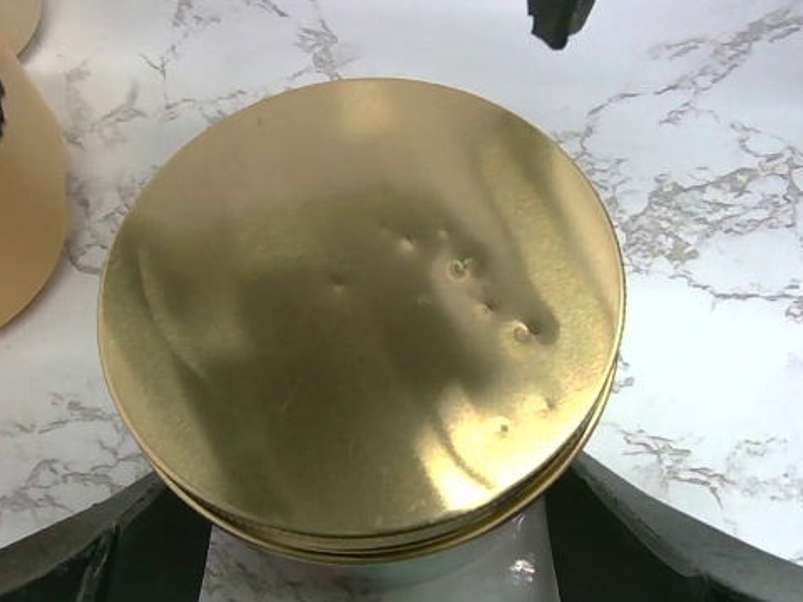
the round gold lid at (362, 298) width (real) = 8 centimeters
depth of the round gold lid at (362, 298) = 10 centimeters
